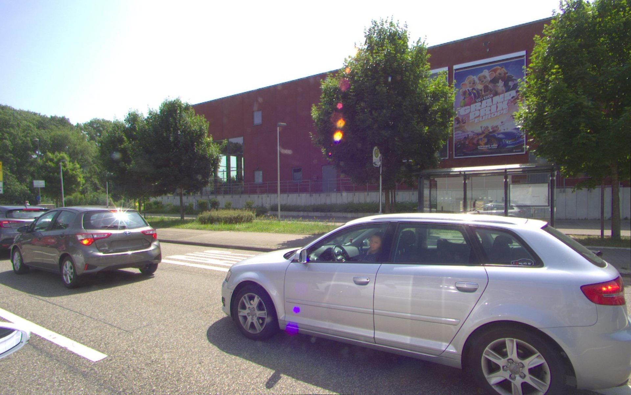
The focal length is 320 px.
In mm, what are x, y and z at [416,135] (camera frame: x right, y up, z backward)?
(3687, 2411, -11854)

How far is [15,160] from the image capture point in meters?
65.4

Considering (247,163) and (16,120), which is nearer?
(247,163)

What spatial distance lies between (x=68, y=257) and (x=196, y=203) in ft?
100

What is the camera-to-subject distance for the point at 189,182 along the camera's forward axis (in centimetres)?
2157

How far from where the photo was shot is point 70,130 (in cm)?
7567

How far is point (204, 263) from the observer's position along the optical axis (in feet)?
28.4

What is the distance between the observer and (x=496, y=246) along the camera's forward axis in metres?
3.13

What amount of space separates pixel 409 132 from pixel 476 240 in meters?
10.2

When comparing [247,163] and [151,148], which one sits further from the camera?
[247,163]

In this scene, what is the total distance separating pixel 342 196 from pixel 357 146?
13614 millimetres

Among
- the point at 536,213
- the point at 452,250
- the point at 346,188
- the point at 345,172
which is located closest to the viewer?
the point at 452,250

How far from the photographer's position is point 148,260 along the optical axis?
22.1ft

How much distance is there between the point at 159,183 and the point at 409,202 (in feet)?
59.8

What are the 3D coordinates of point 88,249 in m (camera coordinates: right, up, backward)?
(-4.16, -0.80, -5.89)

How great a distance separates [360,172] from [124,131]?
20.0m

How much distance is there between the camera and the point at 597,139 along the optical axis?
887cm

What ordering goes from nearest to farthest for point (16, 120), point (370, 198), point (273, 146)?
point (370, 198) < point (273, 146) < point (16, 120)

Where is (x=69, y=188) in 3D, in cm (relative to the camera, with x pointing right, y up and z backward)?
(-3154, 181, -4126)

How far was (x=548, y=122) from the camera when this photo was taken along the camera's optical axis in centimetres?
988

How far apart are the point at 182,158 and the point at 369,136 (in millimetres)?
14503

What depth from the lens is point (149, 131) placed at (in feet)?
70.2
